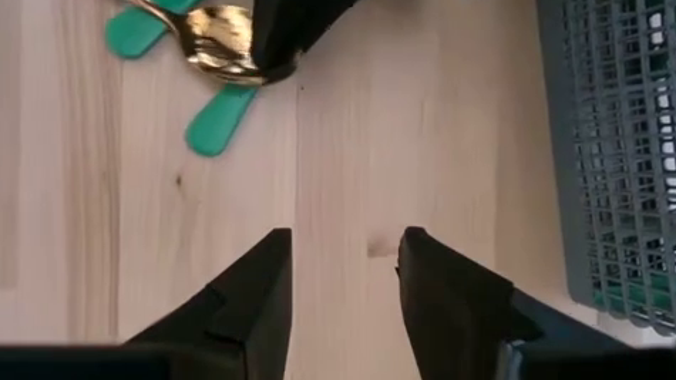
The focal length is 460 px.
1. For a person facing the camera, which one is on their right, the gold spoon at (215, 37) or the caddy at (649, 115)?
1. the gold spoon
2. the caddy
1
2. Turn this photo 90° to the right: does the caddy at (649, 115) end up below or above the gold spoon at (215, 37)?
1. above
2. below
2
